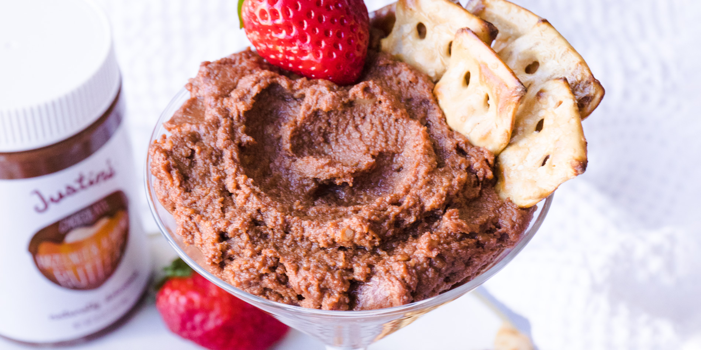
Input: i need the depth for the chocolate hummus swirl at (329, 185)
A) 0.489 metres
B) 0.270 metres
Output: B)
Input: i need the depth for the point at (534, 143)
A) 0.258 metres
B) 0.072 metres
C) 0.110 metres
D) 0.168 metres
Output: A)
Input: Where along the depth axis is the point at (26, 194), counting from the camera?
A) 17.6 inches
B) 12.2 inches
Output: B)
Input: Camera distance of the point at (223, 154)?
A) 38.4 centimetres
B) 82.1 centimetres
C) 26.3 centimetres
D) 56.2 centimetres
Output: C)
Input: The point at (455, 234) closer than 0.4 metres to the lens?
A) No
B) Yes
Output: B)
